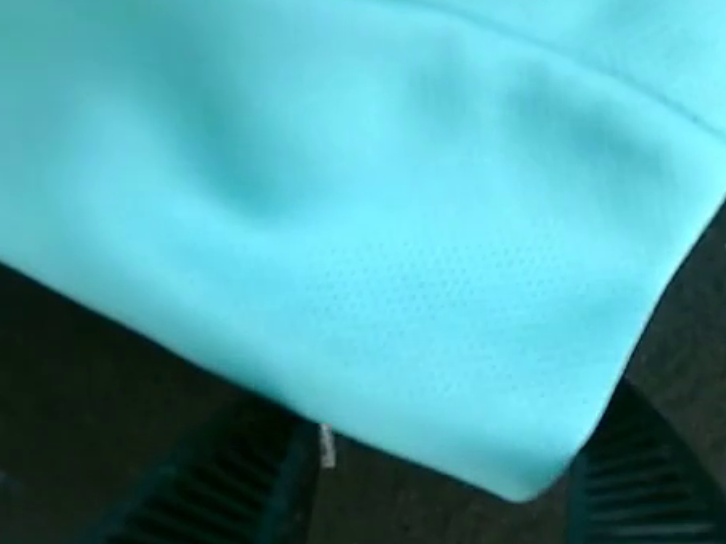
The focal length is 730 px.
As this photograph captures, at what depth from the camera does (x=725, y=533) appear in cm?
8.8

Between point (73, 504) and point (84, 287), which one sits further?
point (73, 504)

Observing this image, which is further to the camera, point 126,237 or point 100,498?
point 100,498

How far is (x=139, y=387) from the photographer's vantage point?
148 mm

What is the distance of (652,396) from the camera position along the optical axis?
0.462ft

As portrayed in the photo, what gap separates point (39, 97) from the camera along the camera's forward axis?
120 mm

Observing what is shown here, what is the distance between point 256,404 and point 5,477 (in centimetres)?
7.9

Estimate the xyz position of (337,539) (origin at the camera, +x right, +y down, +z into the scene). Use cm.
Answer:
(-0.6, 6.0, 16.5)

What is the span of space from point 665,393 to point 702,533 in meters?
0.056

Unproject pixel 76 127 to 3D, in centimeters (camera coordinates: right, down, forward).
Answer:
(-4.7, -2.4, 12.1)

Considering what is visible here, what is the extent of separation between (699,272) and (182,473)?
9.2cm

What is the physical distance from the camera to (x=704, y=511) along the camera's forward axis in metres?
0.092

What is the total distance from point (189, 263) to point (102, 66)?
35mm

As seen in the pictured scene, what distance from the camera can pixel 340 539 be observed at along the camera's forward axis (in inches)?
6.49

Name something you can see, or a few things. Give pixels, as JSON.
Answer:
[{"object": "teal shirt", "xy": [351, 205]}]

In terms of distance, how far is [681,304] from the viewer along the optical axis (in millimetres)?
132

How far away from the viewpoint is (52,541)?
170 mm
